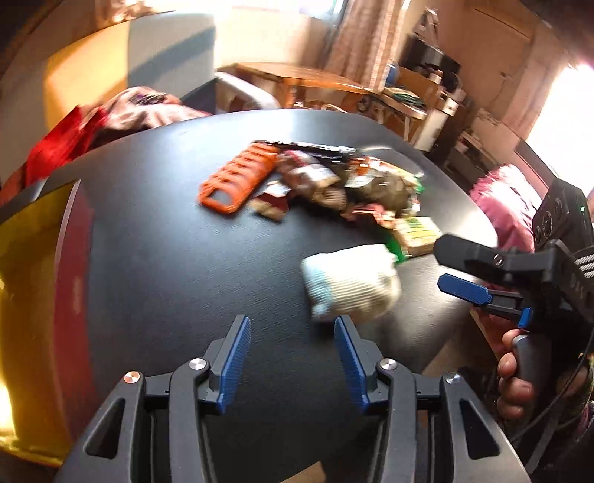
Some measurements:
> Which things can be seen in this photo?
The photo shows a dark table with a knitted item, an orange plastic object and assorted packages on it, along with an open box, gripper jaws, a hand holding a device, furniture and curtains.
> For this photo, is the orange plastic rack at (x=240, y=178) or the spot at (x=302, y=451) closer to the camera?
The spot at (x=302, y=451).
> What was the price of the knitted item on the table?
The price of the knitted item cannot be determined from the photo.
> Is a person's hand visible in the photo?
Yes, a hand is visible.
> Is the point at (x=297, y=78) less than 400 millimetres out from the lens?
No.
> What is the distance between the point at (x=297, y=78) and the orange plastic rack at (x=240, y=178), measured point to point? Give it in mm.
Around 733 millimetres.
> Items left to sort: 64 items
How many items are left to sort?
There are 64 items left to sort.
